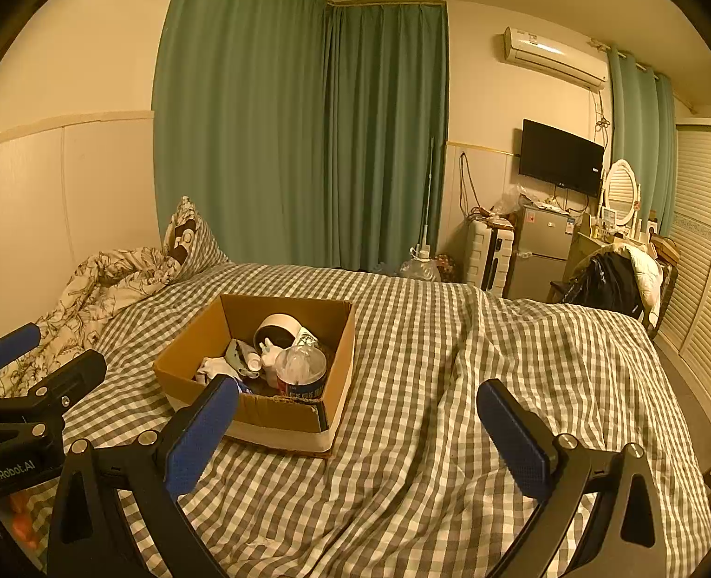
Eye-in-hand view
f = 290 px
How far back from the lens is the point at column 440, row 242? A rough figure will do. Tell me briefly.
Around 2195mm.
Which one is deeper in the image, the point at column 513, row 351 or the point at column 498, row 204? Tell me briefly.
It would be the point at column 498, row 204.
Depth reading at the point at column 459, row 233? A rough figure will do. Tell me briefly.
2105mm from the camera.
